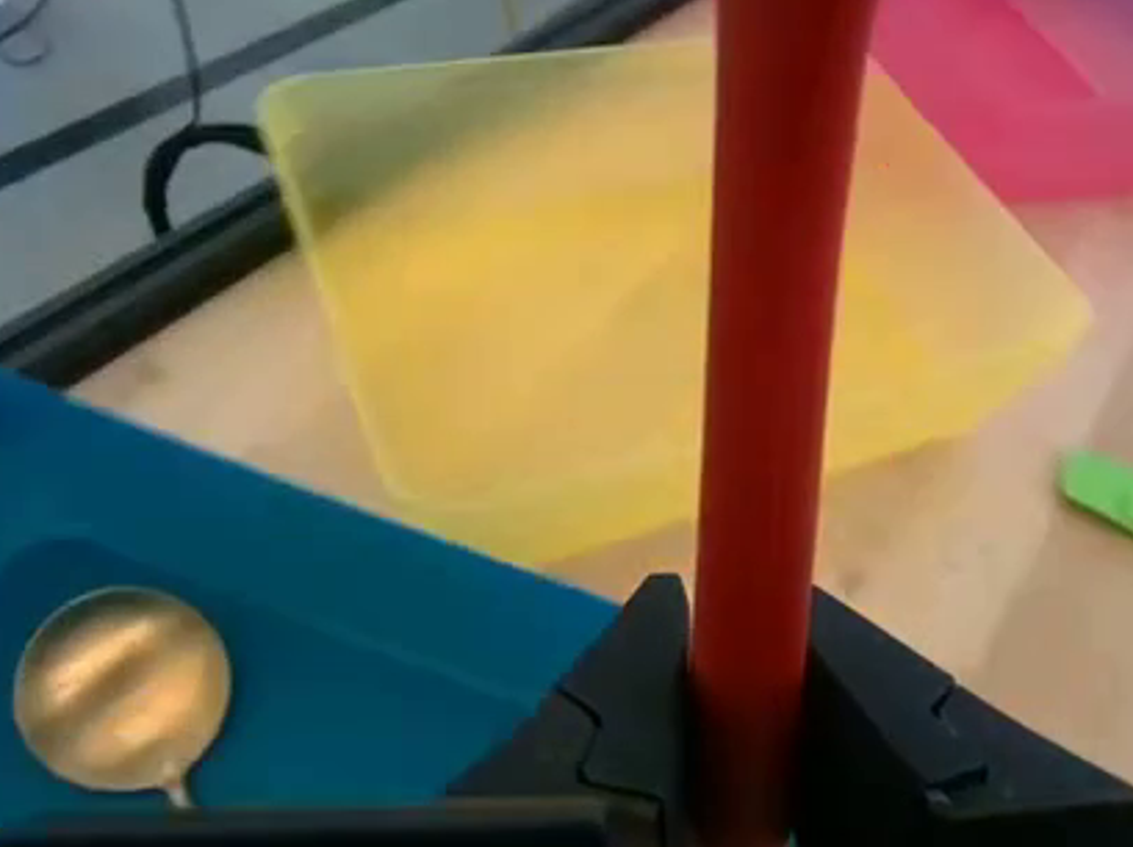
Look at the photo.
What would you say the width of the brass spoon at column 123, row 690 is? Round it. 5 centimeters
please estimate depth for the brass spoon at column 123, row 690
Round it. 24 centimeters
